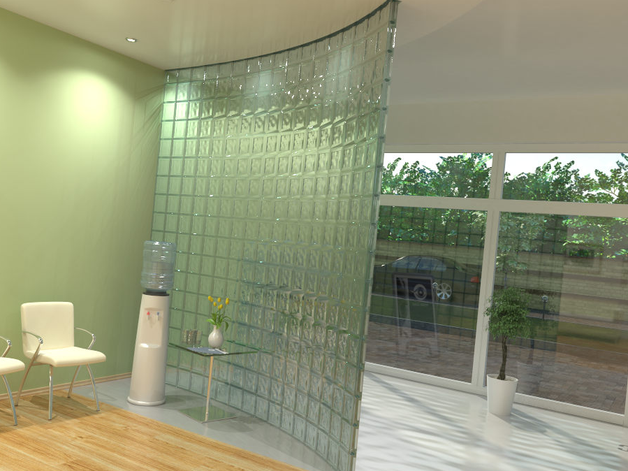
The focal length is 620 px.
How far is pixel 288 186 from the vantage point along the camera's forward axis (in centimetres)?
547

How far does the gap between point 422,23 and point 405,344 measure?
4437mm

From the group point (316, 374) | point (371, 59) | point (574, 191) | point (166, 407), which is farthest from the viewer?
point (574, 191)

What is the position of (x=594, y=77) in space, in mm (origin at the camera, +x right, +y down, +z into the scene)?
(2758, -1554, 6186)

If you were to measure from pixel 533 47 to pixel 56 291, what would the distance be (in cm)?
486

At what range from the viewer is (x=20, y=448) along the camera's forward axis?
429 cm

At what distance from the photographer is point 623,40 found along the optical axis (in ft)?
16.8

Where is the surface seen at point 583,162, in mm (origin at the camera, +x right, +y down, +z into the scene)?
(2999, -811, 6989)

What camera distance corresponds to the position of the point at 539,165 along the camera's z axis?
7234mm

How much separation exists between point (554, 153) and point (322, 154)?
337 centimetres

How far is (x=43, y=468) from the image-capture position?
399 centimetres

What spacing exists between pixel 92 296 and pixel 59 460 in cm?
224

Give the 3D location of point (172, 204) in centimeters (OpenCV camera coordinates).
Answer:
(-151, -33, 658)

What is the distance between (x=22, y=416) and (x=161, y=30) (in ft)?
11.3

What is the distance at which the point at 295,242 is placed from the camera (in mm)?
5333

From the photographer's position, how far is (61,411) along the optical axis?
17.1 ft

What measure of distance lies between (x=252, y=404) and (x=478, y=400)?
2.89m

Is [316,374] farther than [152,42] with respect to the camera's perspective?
No

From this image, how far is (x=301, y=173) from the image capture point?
535 cm

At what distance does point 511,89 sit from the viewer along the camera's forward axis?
6.87 metres

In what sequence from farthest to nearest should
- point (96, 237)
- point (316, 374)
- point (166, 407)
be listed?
1. point (96, 237)
2. point (166, 407)
3. point (316, 374)

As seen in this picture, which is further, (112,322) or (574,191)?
(574,191)

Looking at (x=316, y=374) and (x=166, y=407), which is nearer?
(x=316, y=374)
